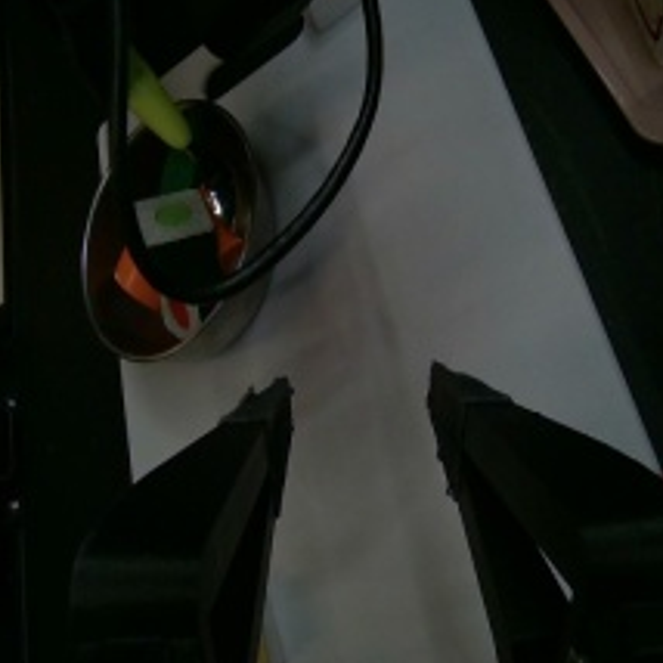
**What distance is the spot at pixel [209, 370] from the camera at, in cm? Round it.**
about 31 cm

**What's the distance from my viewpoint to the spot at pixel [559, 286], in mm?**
about 238 mm

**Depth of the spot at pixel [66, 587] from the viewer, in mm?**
about 323 mm

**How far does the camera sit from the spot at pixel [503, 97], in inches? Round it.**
about 11 in

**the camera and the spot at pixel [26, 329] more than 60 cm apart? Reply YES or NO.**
NO

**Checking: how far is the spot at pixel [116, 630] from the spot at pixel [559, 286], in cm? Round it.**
about 23 cm

